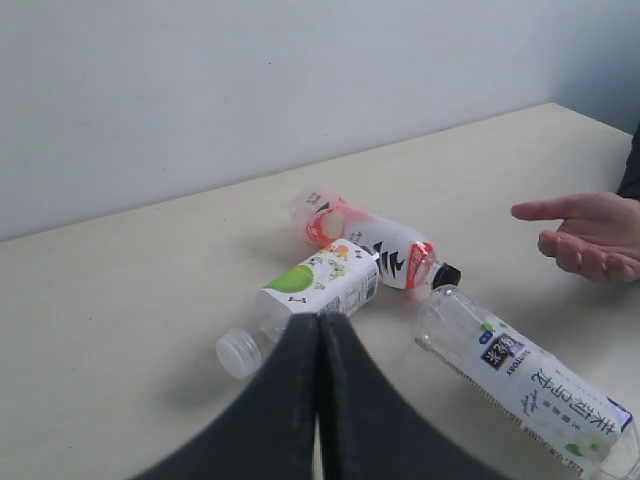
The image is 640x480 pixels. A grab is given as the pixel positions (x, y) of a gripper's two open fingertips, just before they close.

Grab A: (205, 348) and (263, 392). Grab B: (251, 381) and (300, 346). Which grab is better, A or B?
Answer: A

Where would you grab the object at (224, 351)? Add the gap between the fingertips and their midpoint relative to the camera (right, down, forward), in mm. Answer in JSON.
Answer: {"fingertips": [[206, 342], [277, 385]], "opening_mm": 81, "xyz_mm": [-67, 126, 429]}

